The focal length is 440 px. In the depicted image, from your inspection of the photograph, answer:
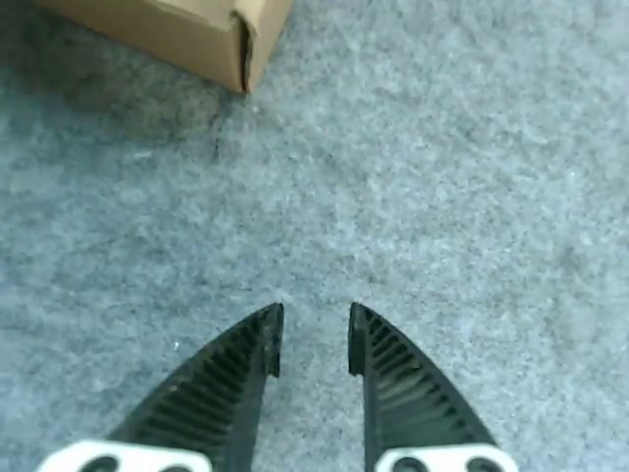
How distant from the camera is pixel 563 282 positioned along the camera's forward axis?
0.481ft

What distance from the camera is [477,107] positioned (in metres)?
0.149

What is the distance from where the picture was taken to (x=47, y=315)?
123mm

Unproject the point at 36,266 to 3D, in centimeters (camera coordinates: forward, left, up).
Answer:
(12.4, 8.0, -0.8)

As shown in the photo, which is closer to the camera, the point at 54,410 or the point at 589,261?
the point at 54,410

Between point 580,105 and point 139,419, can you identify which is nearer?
point 139,419

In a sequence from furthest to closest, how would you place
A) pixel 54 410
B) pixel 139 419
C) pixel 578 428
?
pixel 578 428
pixel 54 410
pixel 139 419

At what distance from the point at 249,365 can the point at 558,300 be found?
0.105 metres

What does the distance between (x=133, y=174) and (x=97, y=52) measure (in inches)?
1.52

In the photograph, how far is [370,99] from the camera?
14.3cm

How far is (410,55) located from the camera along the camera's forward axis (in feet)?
0.482

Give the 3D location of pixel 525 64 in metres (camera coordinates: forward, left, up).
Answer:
(0.153, -0.069, 0.059)

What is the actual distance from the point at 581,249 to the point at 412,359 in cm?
8.3

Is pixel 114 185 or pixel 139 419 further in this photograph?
pixel 114 185

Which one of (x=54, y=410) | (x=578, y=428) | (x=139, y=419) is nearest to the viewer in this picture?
(x=139, y=419)

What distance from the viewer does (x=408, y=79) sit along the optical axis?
0.479 ft

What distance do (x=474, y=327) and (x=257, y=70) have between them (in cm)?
10.2

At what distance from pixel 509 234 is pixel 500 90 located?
4.9 cm

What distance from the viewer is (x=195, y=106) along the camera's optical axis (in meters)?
0.135

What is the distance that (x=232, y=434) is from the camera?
81mm

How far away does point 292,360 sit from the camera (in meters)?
0.132

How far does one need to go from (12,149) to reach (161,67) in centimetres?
4.8

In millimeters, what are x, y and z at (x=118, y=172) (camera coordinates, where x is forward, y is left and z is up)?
(130, 61, 19)
